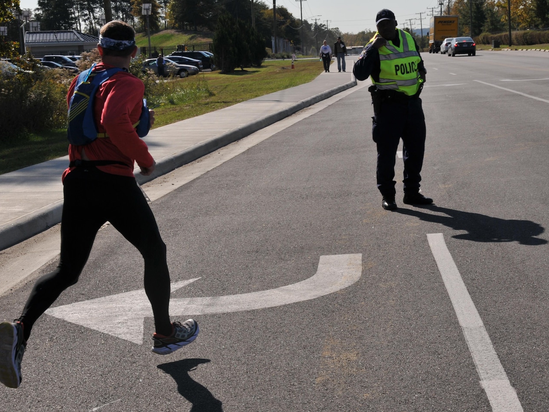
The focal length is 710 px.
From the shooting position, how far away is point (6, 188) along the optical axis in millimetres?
8900

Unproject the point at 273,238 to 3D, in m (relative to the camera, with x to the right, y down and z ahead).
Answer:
(-0.01, 0.29, 6.51)

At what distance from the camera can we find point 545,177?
27.0 feet

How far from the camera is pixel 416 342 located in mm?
4011

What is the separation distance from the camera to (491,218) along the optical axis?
6.64 meters

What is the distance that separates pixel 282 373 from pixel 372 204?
409cm

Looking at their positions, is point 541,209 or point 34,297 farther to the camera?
point 541,209

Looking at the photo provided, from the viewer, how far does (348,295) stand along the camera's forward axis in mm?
4861

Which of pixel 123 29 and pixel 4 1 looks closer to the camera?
pixel 123 29

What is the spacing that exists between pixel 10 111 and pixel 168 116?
4.75m

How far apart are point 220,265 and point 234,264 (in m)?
0.11

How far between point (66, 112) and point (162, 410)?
14848mm

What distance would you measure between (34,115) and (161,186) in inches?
269

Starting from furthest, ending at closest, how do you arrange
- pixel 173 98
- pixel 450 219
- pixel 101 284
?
pixel 173 98, pixel 450 219, pixel 101 284

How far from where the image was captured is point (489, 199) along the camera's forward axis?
7.43 metres

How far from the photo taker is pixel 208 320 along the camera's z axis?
459cm

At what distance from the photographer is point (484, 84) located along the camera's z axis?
23.4 meters

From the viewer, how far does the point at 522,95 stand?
18204 mm

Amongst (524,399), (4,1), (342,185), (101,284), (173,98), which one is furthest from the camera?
(173,98)

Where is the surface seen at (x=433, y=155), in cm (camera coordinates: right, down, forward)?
(233, -74, 1039)

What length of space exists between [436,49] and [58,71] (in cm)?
6449

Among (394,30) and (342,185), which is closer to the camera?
(394,30)

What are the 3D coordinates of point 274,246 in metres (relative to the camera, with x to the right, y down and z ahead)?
(0.00, 0.36, 6.22)
